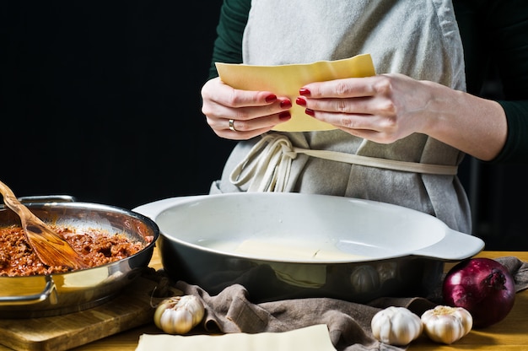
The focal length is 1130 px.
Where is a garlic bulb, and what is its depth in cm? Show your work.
Pixel: (179, 314)
Endpoints: (154, 321), (203, 307)
Size in pixels = √((203 - 154)² + (321 - 307)²) = 51 px
Real size ≈ 5.6 cm
Depth = focal length × real size / size in pixels = 1130 × 5.6 / 51 = 124.1 cm
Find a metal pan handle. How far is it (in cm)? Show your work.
Pixel: (47, 198)
Endpoints: (18, 199), (75, 199)
Size in pixels = 75 - 18 = 57 px
Real size ≈ 7.4 cm
Depth = focal length × real size / size in pixels = 1130 × 7.4 / 57 = 146.7 cm
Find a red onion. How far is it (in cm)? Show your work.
Pixel: (480, 289)
Endpoints: (448, 272), (511, 307)
Size in pixels = √((511 - 448)² + (307 - 272)²) = 72 px
Real size ≈ 8.3 cm
Depth = focal length × real size / size in pixels = 1130 × 8.3 / 72 = 130.3 cm
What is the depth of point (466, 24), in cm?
157.5
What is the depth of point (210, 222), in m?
1.532
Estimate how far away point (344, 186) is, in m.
1.603
